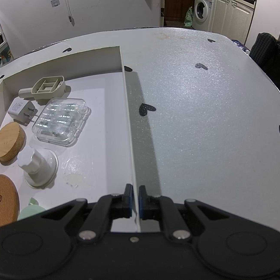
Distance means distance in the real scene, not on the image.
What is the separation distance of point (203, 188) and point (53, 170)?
6.99 inches

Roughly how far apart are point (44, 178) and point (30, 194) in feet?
0.108

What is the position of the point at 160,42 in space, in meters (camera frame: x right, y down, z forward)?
(0.054, -0.252, 0.354)

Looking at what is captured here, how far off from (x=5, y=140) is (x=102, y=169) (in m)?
0.170

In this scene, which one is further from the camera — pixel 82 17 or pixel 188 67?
pixel 82 17

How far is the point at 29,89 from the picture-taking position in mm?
239

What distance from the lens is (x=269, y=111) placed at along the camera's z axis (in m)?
0.228

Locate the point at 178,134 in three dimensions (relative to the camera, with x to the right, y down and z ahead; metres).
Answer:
(0.049, -0.007, 0.201)

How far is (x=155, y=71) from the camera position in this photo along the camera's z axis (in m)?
0.278

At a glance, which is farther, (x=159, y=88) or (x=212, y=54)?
(x=212, y=54)

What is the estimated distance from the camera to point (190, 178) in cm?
16.9

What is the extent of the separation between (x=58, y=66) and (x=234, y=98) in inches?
12.76

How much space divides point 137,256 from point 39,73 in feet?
1.102

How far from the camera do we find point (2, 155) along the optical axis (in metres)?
0.171

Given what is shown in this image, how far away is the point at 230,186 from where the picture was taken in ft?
0.528

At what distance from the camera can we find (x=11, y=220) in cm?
13.0

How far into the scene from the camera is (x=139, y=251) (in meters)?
0.044

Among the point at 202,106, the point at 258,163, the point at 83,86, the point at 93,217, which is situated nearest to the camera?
the point at 93,217

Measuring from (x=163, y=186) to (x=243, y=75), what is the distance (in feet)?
1.026

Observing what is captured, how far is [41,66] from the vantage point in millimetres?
243

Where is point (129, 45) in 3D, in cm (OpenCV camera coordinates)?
(-2.3, -23.3, 34.5)

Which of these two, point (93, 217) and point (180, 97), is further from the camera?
point (180, 97)

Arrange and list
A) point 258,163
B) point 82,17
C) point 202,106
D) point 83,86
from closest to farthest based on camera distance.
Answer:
point 258,163 < point 202,106 < point 83,86 < point 82,17
